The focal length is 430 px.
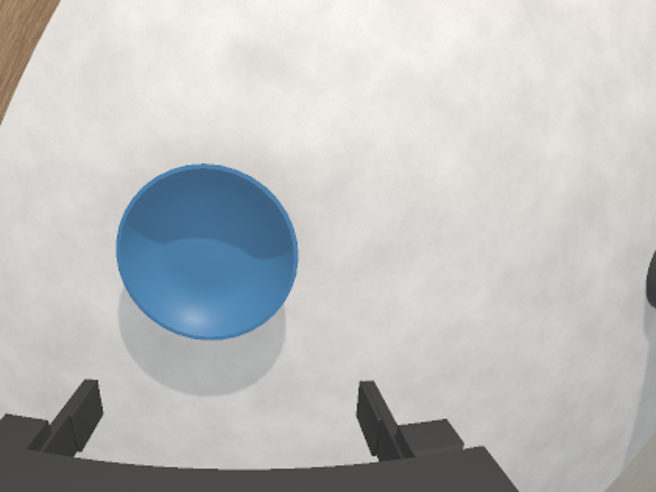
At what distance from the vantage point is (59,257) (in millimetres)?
285

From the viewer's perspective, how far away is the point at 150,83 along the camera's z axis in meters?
0.263

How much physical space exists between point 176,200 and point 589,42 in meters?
0.372

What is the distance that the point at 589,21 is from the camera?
0.969ft

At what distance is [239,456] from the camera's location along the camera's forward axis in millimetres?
358

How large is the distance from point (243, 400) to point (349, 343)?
0.103 metres

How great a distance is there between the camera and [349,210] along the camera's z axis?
0.309 m

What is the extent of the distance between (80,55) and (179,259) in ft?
0.561

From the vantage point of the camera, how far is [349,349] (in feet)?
1.115

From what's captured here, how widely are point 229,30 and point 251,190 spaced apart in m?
0.114

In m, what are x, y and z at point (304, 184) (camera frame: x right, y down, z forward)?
(-0.016, -0.043, 0.299)

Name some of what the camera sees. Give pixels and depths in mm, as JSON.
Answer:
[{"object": "bowl", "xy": [206, 251], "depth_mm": 297}]

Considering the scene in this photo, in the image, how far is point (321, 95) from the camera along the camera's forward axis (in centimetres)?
28.4

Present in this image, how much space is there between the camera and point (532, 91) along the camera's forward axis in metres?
0.304

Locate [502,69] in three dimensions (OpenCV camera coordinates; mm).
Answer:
(141, -135, 296)
